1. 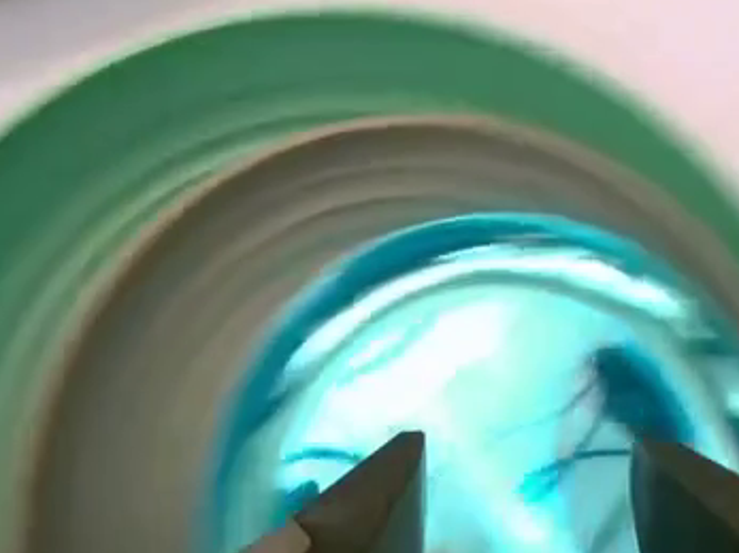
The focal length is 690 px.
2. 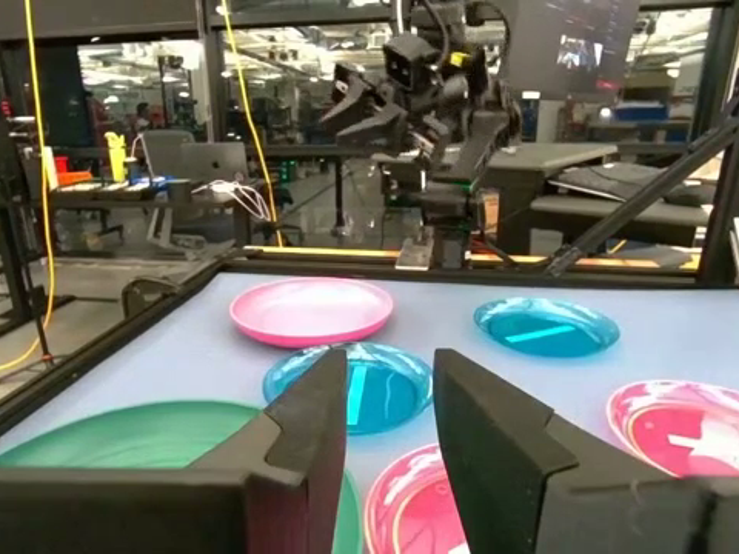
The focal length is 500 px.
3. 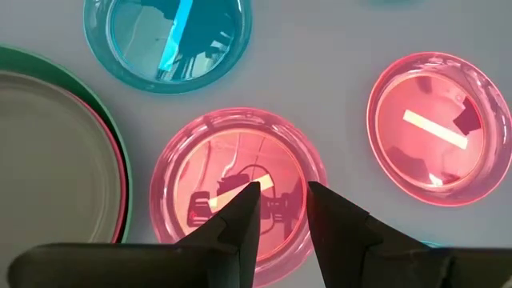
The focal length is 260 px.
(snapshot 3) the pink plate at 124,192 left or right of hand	Left.
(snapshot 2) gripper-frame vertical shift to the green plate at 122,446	Down 17 centimeters.
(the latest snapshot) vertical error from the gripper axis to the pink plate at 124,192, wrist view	Down 5 centimeters.
